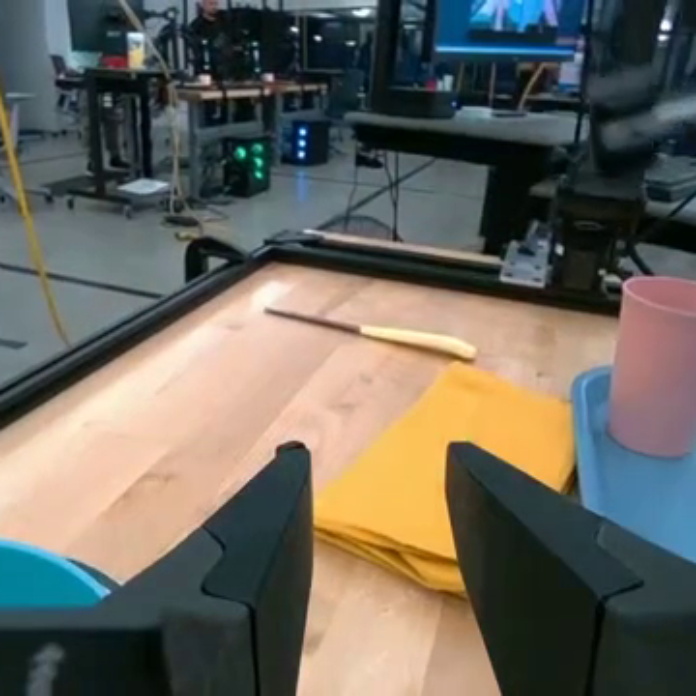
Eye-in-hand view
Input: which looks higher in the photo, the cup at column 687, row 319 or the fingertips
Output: The cup at column 687, row 319
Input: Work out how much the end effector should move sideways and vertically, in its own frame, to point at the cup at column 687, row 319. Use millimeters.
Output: Right by 212 mm / down by 53 mm
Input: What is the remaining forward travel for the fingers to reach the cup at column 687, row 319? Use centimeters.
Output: 26.3 cm
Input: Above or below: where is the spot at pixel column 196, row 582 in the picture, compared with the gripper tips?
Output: Below
